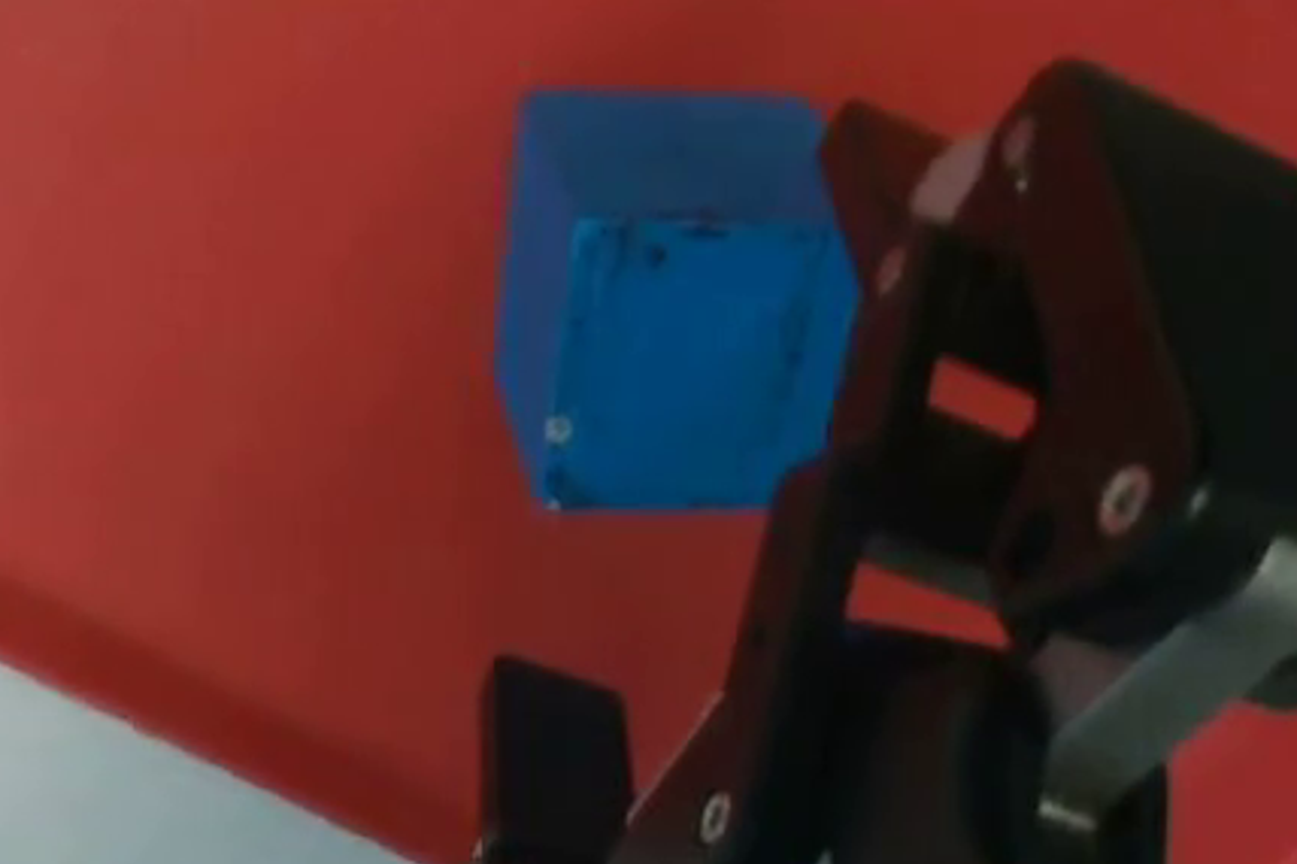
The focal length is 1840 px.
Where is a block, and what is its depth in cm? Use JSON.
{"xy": [677, 292], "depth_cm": 24.4}
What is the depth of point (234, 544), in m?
0.34
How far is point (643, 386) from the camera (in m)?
0.25
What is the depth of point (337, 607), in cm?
35.6
